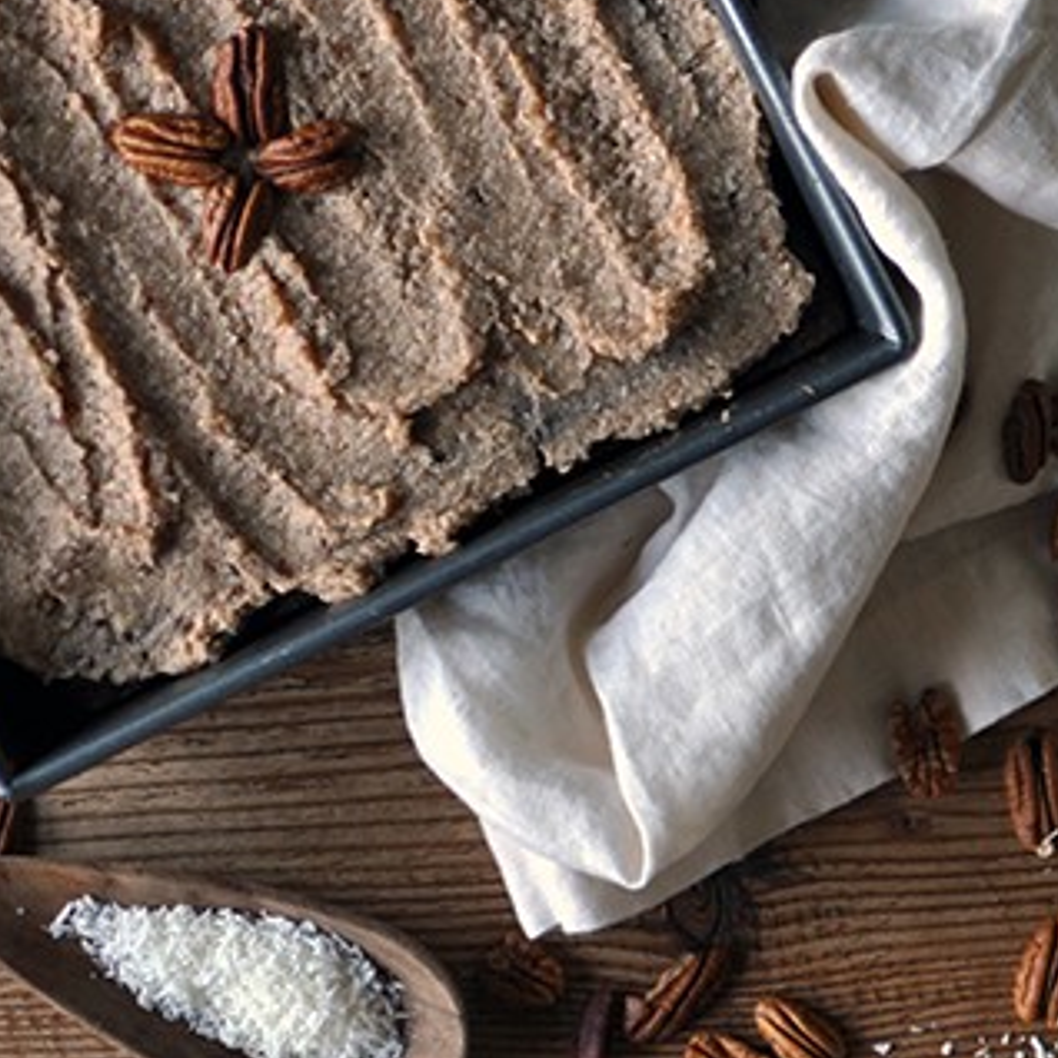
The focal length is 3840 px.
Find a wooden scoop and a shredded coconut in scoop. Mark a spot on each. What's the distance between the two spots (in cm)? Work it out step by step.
Wooden scoop: at (181, 1049), depth ≈ 91.5 cm
Shredded coconut in scoop: at (251, 986), depth ≈ 91.2 cm
Gap across the image ≈ 2.3 cm
Depth gap = 91.5 - 91.2 = 0.3 cm
Total distance = sqrt(gap across the image^2 + depth gap^2) = sqrt(2.3^2 + 0.3^2) = 2.3 cm
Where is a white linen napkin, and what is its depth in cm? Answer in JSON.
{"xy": [999, 201], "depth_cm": 89.2}
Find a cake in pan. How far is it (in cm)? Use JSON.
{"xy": [237, 124], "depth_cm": 84.3}
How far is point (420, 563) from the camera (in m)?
0.858
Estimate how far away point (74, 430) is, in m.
0.851
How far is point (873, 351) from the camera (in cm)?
85.9
